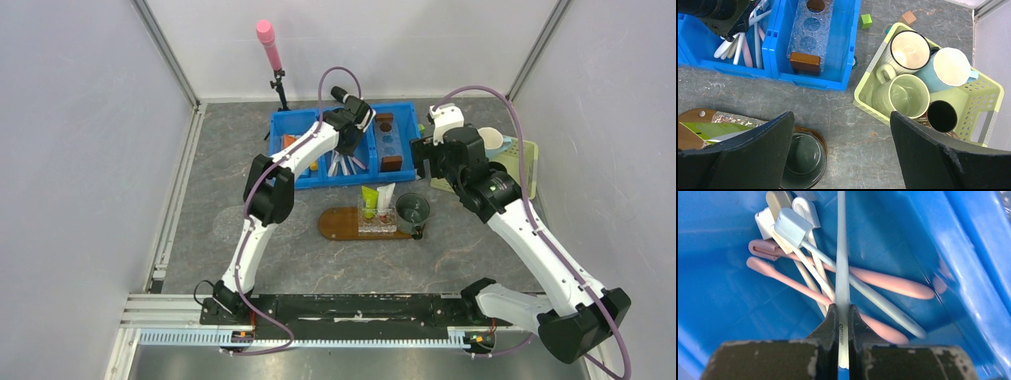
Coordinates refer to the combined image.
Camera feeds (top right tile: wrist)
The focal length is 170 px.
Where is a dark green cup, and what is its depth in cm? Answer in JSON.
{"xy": [803, 159], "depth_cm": 34.0}
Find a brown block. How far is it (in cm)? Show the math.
Position in the image: (804, 63)
Endpoints: (790, 61), (819, 66)
Size in pixels = √((819 - 790)² + (66 - 61)²) = 29 px
Actual size ≈ 5.8 cm
Depth = focal length · actual size / size in pixels = 170 · 5.8 / 29 = 34.0 cm
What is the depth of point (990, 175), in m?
0.052
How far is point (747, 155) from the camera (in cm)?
7.7
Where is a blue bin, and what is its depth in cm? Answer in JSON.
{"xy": [807, 81], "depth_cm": 34.9}
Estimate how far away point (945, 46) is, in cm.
48.3
